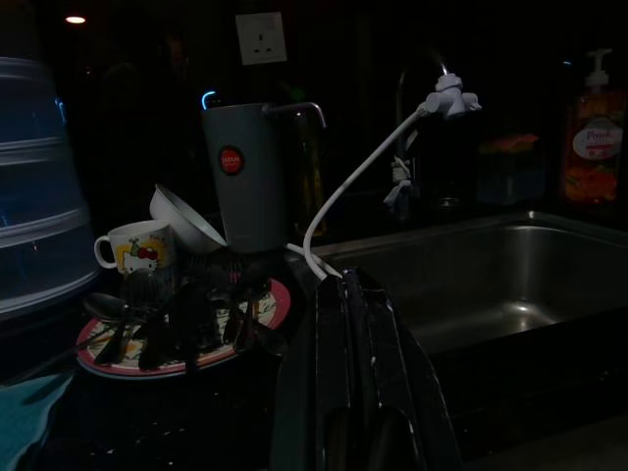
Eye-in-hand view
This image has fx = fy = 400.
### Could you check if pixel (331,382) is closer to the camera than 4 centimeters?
no

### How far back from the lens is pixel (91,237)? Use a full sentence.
Pixel (91,237) has a depth from the camera of 58.9 centimeters.

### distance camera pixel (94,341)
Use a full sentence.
Pixel (94,341) appears at a camera distance of 37.6 centimeters.

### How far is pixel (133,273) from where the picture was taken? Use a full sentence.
Along the camera's viewing axis, pixel (133,273) is 48.9 centimeters out.

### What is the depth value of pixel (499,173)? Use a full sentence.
Along the camera's viewing axis, pixel (499,173) is 79.0 centimeters out.

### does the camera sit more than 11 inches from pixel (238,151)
yes

